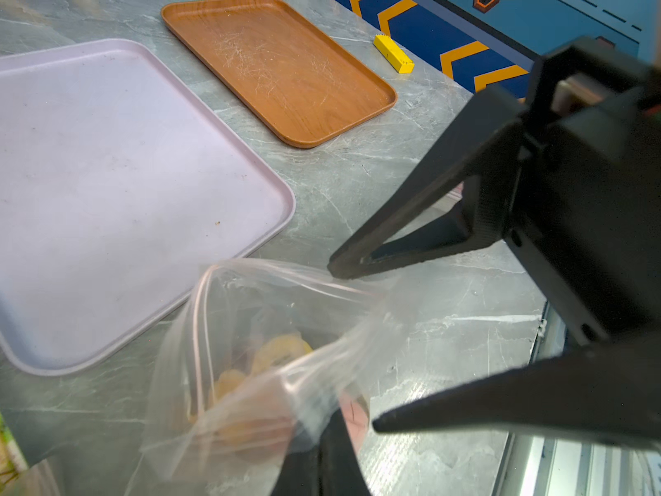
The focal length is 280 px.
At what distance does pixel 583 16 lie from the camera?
433mm

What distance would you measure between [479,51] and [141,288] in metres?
0.654

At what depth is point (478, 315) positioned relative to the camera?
27.2 cm

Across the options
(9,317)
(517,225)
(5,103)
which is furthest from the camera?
(5,103)

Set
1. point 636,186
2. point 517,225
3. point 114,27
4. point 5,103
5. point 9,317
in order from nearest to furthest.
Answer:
point 636,186, point 517,225, point 9,317, point 5,103, point 114,27

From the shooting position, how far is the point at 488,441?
217 mm

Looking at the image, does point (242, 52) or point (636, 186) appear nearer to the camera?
point (636, 186)

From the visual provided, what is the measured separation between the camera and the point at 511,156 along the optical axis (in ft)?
0.320

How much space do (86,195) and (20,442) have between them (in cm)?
16.3

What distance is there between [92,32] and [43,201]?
10.13 inches

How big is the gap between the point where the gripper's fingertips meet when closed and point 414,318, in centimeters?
17.5

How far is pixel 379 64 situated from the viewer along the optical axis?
0.479m

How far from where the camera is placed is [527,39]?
483mm

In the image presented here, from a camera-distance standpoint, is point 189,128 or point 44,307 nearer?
point 44,307

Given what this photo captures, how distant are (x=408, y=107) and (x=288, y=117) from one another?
0.203 metres

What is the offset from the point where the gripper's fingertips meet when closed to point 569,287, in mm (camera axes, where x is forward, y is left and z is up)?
(7, -89, 36)

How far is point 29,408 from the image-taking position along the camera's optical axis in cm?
15.4

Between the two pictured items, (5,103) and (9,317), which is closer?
(9,317)

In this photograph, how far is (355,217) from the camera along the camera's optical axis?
0.958 feet

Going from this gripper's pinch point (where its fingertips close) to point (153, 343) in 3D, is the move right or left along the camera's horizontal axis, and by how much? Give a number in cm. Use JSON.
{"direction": "left", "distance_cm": 11.7}

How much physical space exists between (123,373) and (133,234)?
0.326 feet

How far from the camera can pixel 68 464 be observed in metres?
0.149

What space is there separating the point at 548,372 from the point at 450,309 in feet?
0.701

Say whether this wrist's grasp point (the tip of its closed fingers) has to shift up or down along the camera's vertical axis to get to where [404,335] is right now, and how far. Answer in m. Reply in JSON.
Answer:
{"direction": "down", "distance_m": 0.021}

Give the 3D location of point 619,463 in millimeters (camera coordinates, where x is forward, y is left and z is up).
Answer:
(238, -235, -165)

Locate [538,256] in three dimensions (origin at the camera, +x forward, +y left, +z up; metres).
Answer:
(0.115, -0.084, -0.003)

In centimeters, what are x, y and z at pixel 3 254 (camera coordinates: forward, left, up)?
(18.6, 22.9, -0.4)
